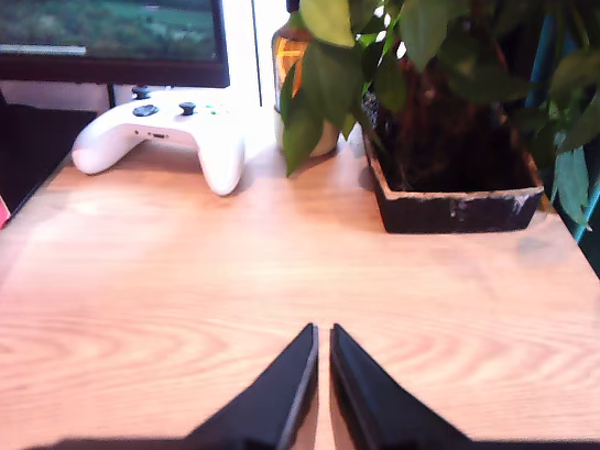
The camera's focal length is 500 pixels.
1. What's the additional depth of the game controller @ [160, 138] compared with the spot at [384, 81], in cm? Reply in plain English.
The game controller @ [160, 138] is 8.8 centimetres farther back.
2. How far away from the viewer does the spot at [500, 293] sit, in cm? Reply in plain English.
Around 34.6 centimetres.
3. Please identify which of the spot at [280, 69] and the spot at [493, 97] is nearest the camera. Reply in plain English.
It's the spot at [493, 97].
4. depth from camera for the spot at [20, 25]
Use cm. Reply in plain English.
Somewhere near 34.5 centimetres.
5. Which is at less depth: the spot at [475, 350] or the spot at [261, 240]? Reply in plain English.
The spot at [475, 350], I think.
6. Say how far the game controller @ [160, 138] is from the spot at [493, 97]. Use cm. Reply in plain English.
Straight line: 27.8 centimetres.
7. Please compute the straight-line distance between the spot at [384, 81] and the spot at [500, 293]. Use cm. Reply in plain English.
About 17.1 centimetres.
